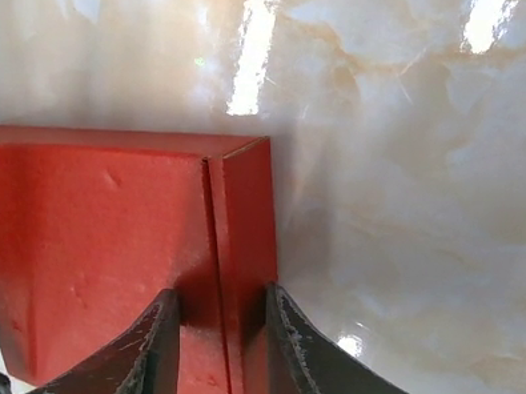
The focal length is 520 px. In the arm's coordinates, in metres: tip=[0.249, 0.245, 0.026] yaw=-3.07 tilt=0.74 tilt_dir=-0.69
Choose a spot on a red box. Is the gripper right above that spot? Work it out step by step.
Red box: at (83, 221)
Where the gripper would land: (225, 297)
Error right in the image ≈ -0.045 m
Error up in the image ≈ 0.016 m
Image right, in the arm's axes = (cos(yaw), sin(yaw)) = (cos(-3.07), sin(-3.07)) = (-0.997, -0.072)
Image up, in the arm's axes = (-sin(yaw), cos(yaw)) = (0.072, -0.997)
Move = error right × image right + error up × image up = -0.045 × (-0.997, -0.072) + 0.016 × (0.072, -0.997) = (0.046, -0.013) m
New position = tip + move = (0.249, 0.245) + (0.046, -0.013) = (0.295, 0.232) m
Distance to move = √(0.046² + (-0.013)²) = 0.048 m
Lined up (within 0.02 m)? 0.048 ≥ 0.02, so no
